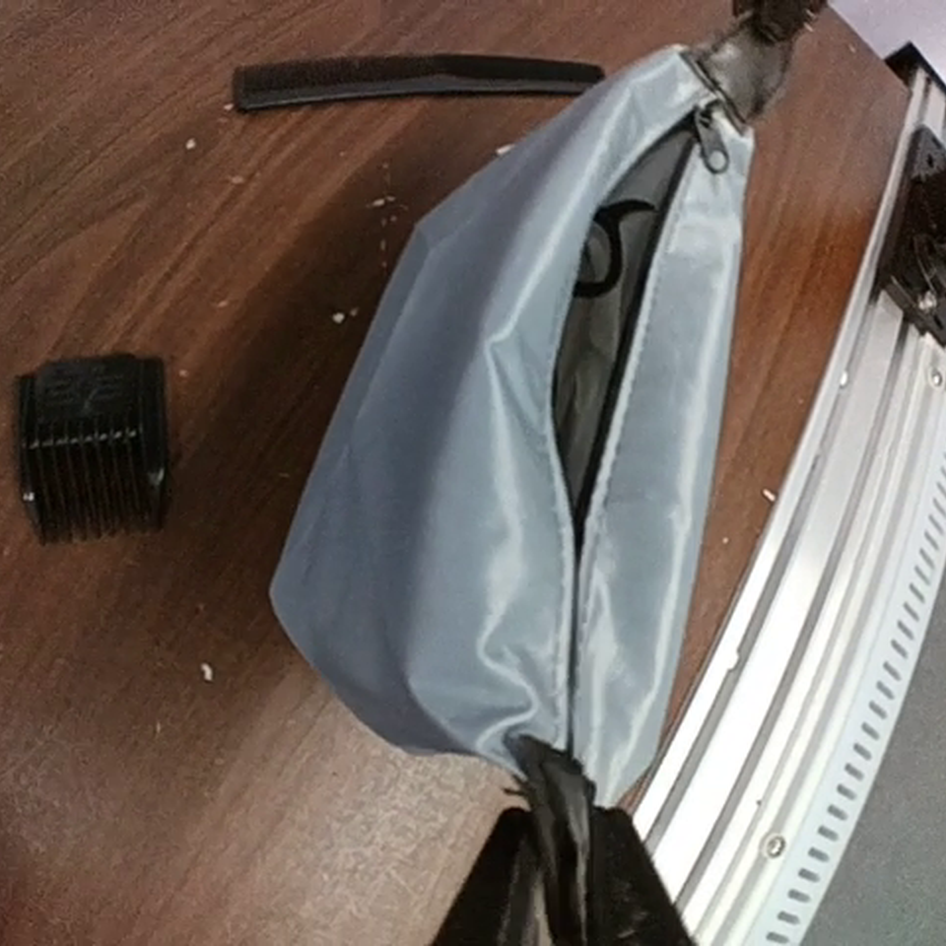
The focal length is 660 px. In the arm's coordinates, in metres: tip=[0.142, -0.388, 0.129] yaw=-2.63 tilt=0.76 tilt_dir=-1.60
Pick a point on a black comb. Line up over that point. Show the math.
Black comb: at (93, 452)
Spot straight below the gripper: (401, 726)
Offset right in the picture ~ -0.102 m
Offset up in the picture ~ 0.077 m
Picture right, in the arm's axes = (cos(yaw), sin(yaw)) = (cos(-2.63), sin(-2.63)) = (-0.872, -0.490)
Picture up, in the arm's axes = (-sin(yaw), cos(yaw)) = (0.490, -0.872)
Move = offset right * picture right + offset up * picture up = -0.102 * (-0.872, -0.490) + 0.077 * (0.490, -0.872) = (0.127, -0.017) m
Target = tip + move = (0.142, -0.388) + (0.127, -0.017) = (0.269, -0.405) m
Length of the move = sqrt(0.127**2 + (-0.017)**2) = 0.128 m
Lined up to begin with (within 0.02 m)? 0.128 >= 0.02, so no
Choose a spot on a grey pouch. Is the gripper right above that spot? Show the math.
Grey pouch: at (487, 576)
Spot straight below the gripper: (401, 726)
Offset right in the picture ~ -0.014 m, after correcting for the viewing angle (in raw pixels, the point is right of the landing spot)
Offset up in the picture ~ 0.041 m
Picture right, in the arm's axes = (cos(yaw), sin(yaw)) = (cos(-2.63), sin(-2.63)) = (-0.872, -0.490)
Picture up, in the arm's axes = (-sin(yaw), cos(yaw)) = (0.490, -0.872)
Move = offset right * picture right + offset up * picture up = -0.014 * (-0.872, -0.490) + 0.041 * (0.490, -0.872) = (0.032, -0.029) m
Target = tip + move = (0.142, -0.388) + (0.032, -0.029) = (0.174, -0.417) m
Length of the move = sqrt(0.032**2 + (-0.029)**2) = 0.043 m
Lined up (within 0.02 m)? 0.043 >= 0.02, so no
